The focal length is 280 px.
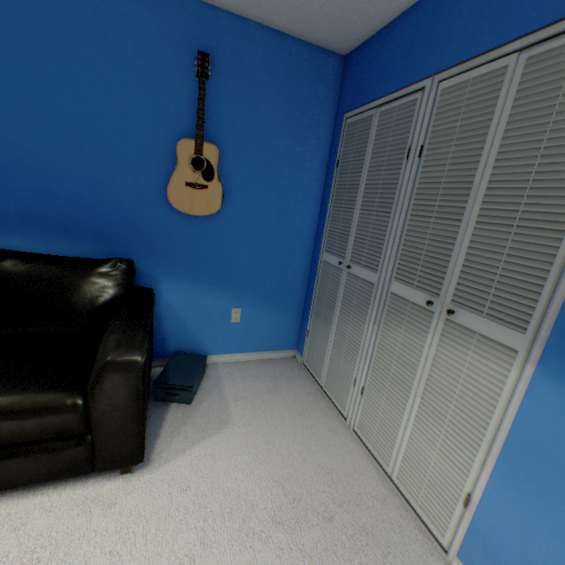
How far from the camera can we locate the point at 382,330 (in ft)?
5.43

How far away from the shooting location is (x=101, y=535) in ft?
3.81

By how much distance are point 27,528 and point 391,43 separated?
2955 millimetres

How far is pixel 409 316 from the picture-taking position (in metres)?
1.48

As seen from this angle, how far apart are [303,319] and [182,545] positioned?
173cm

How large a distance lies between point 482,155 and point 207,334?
2.10 meters

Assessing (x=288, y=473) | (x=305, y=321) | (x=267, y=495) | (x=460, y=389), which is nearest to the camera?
(x=460, y=389)

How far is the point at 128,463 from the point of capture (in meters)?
1.34

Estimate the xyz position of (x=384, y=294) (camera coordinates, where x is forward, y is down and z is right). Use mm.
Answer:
(1650, 70, 596)

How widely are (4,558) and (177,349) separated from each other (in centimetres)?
135

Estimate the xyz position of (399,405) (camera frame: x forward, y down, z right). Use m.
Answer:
(1.52, 0.66, 0.63)

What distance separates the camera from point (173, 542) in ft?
3.84

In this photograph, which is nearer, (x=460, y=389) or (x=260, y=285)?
(x=460, y=389)

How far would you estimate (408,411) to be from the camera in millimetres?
1465

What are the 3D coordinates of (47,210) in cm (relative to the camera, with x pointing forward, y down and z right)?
(174, -44, -145)

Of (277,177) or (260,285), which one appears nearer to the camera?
(277,177)

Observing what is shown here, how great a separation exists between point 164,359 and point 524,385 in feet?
7.35

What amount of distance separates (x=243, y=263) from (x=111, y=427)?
4.51 feet

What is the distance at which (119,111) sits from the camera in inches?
67.8

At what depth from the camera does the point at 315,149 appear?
7.27 ft

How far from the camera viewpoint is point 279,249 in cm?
236

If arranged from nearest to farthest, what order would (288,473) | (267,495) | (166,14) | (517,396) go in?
(517,396) → (267,495) → (288,473) → (166,14)

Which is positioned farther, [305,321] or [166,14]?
[305,321]
